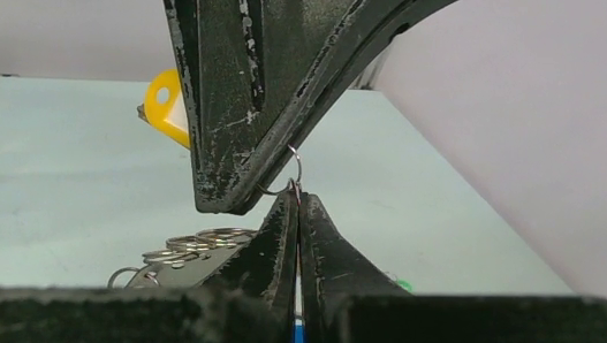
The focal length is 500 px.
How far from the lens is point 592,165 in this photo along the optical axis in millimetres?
669

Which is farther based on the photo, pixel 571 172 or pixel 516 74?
pixel 516 74

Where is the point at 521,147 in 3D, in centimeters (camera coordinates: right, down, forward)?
(33.1, -3.6, 75.3)

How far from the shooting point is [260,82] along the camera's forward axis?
14.2 cm

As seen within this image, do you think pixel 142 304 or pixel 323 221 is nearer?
pixel 142 304

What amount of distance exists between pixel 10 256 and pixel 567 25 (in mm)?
729

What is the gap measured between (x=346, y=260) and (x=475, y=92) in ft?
2.573

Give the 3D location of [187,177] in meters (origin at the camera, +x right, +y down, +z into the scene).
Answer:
(-0.141, 0.007, 0.599)

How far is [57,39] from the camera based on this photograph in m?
0.696

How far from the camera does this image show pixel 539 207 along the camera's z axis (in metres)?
0.735

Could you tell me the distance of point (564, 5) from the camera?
682mm

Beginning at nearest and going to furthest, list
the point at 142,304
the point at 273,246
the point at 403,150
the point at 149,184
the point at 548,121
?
1. the point at 142,304
2. the point at 273,246
3. the point at 149,184
4. the point at 548,121
5. the point at 403,150

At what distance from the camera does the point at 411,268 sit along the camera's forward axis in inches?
24.21

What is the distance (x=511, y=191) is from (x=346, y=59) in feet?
2.313

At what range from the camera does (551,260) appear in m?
0.728

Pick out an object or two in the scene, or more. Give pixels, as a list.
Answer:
- yellow tag (168,108)

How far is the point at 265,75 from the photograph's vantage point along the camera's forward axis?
0.468 ft

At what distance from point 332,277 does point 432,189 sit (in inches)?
28.20
